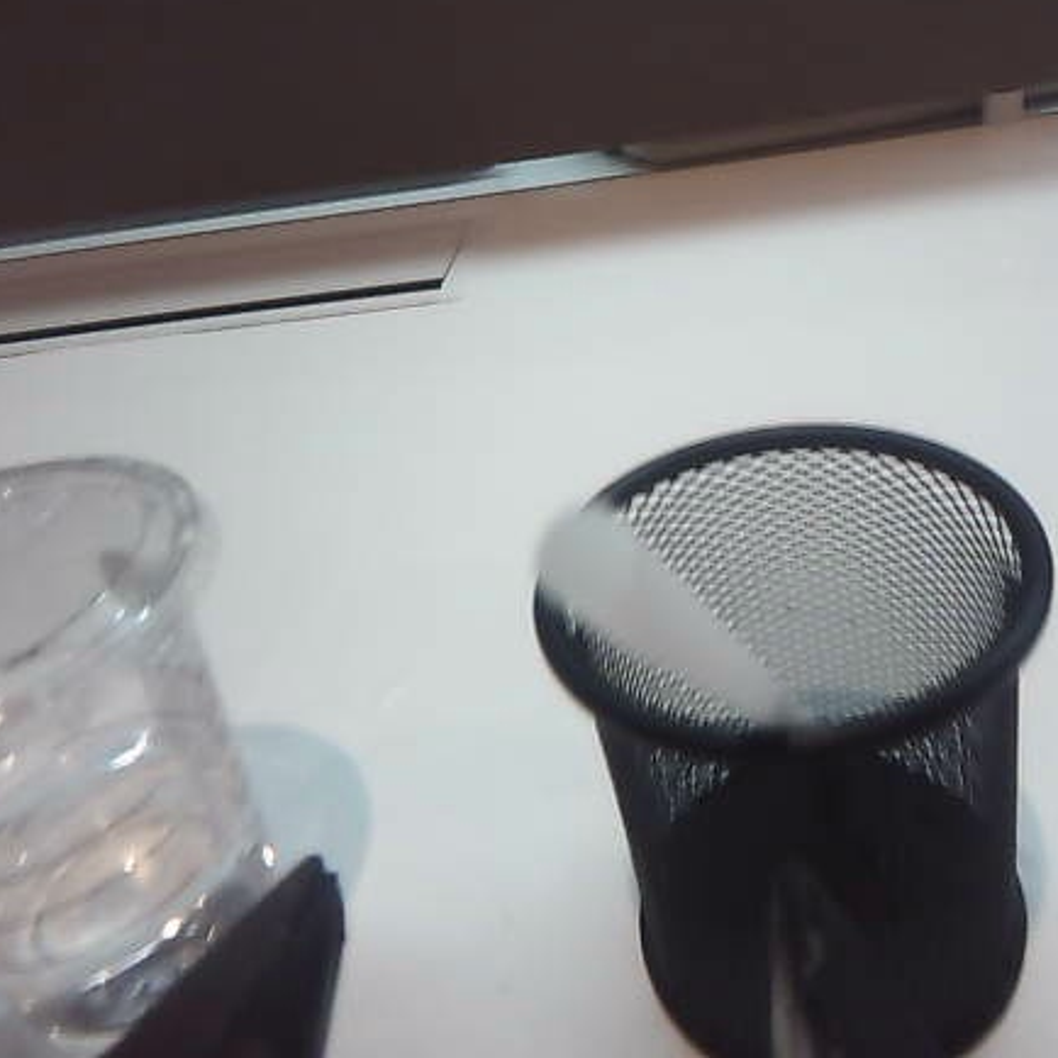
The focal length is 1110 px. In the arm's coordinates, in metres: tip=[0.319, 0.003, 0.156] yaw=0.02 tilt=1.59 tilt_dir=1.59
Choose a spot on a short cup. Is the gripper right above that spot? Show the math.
Short cup: at (54, 732)
Where the gripper would land: below the image
Offset right in the image: about -0.103 m
Offset up in the image: about 0.076 m
Image right, in the arm's axes = (cos(yaw), sin(yaw)) = (cos(0.02), sin(0.02)) = (1.000, 0.020)
Image up, in the arm's axes = (-sin(yaw), cos(yaw)) = (-0.020, 1.000)
Move = offset right * image right + offset up * image up = -0.103 * (1.000, 0.020) + 0.076 * (-0.020, 1.000) = (-0.105, 0.074) m
Target = tip + move = (0.319, 0.003) + (-0.105, 0.074) = (0.214, 0.077) m
Length of the move = sqrt((-0.105)^2 + 0.074^2) = 0.128 m
Lined up (within 0.02 m)? 0.128 >= 0.02, so no
